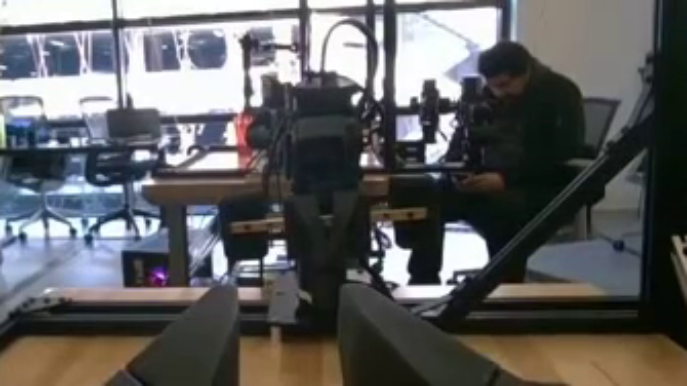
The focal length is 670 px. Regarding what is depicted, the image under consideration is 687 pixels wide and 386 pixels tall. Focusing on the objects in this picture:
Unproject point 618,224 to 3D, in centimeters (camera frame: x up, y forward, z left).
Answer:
(-17.6, 390.8, -147.3)

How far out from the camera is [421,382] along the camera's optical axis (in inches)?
2.90

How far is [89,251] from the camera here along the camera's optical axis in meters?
4.40

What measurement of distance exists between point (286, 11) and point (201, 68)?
2.263 ft

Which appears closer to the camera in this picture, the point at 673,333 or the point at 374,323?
the point at 374,323

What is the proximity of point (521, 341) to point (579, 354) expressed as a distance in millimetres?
56

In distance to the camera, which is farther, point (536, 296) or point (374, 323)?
point (536, 296)

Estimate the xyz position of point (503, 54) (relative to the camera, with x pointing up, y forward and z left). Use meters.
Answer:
(0.507, 2.572, -0.571)

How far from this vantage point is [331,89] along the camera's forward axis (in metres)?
0.64

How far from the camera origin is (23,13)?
441.1 cm

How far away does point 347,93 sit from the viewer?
647 mm

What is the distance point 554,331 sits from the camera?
2.514ft

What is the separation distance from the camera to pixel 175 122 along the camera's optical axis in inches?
164.81

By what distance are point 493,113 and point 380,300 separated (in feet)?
8.28

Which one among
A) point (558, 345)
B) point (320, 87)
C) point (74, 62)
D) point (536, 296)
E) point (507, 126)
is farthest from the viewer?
point (74, 62)

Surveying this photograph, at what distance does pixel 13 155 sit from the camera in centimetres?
390.8

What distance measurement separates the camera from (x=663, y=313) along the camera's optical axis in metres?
0.77

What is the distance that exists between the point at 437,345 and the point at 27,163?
4450mm

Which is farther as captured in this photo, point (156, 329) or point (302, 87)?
point (156, 329)

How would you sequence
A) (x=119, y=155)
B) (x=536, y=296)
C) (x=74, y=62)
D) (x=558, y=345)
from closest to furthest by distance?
(x=558, y=345) → (x=536, y=296) → (x=119, y=155) → (x=74, y=62)

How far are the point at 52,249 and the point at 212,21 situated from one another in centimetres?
194.5

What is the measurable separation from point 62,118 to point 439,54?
2544mm

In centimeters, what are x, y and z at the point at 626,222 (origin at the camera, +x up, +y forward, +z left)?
(-16.5, 390.1, -151.1)
